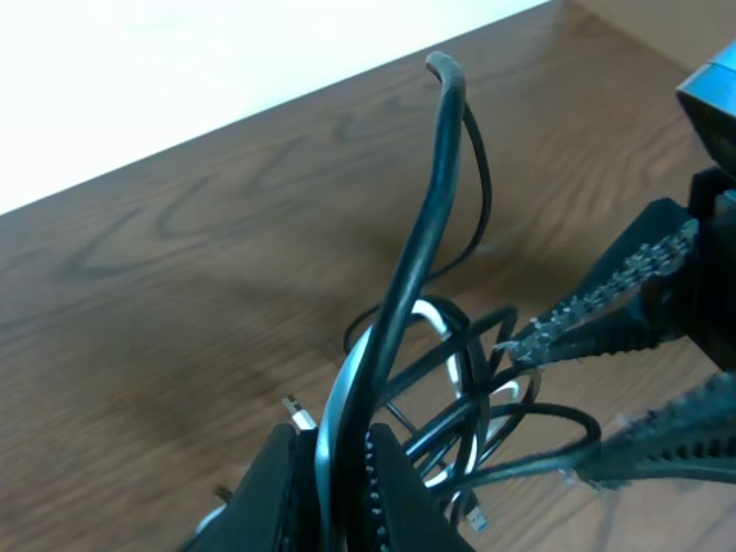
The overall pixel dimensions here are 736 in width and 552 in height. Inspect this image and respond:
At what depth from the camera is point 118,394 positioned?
1.270 ft

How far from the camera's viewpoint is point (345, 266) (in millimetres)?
490

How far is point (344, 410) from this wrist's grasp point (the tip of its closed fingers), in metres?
0.013

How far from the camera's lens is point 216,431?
0.383 m

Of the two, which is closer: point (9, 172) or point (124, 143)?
point (9, 172)

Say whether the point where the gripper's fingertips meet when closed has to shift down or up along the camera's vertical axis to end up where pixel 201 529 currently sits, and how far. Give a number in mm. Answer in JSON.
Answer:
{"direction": "down", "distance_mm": 146}

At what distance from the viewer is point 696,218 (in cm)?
19.5

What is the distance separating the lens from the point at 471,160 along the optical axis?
602mm

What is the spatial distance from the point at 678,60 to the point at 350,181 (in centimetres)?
59.4

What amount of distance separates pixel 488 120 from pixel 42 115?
505 millimetres

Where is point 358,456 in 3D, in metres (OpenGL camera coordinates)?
(-0.002, -0.031, -0.086)

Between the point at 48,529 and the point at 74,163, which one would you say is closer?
the point at 48,529

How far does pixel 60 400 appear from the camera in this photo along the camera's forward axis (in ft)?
1.237

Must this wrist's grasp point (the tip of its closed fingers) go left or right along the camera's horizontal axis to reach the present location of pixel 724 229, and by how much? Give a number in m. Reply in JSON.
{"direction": "right", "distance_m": 0.126}

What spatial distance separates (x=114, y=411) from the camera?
1.243 ft

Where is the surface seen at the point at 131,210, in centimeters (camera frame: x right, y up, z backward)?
(-24.2, 6.7, -49.2)

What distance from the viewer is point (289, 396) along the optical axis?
40.5 centimetres

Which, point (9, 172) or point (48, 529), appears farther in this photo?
point (9, 172)

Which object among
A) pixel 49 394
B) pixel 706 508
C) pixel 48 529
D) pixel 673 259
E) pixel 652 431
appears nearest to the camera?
pixel 652 431

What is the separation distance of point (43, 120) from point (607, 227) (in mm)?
586

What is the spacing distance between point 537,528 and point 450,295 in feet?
0.681

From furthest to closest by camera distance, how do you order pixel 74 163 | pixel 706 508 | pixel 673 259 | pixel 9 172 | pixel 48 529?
pixel 74 163 → pixel 9 172 → pixel 706 508 → pixel 48 529 → pixel 673 259

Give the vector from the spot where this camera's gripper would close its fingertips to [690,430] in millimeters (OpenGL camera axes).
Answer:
(99, -10, -52)

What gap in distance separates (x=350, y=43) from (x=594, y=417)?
502 mm

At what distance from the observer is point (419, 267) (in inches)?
3.46

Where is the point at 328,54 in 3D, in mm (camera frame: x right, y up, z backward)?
(-49, 274, -612)

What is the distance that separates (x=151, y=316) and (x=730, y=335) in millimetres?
404
